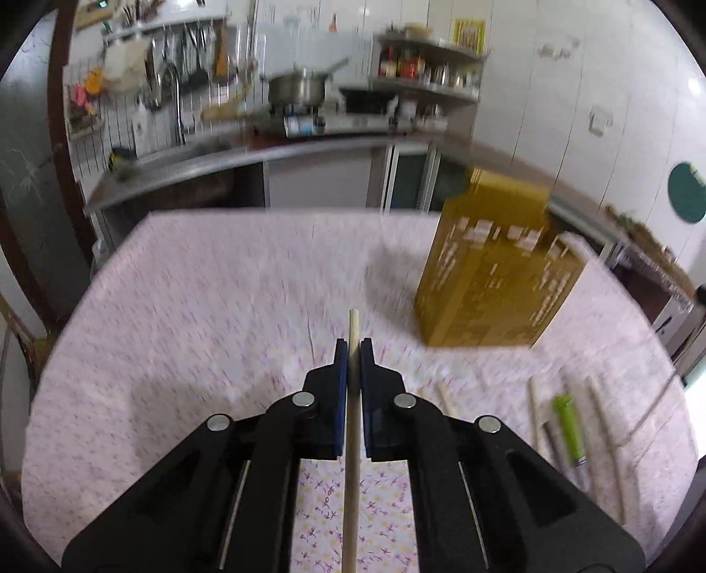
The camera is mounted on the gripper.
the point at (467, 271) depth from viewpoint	0.21 m.
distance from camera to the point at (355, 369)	0.11 m.
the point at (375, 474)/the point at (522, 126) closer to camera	The point at (375, 474).
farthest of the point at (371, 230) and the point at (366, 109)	The point at (366, 109).
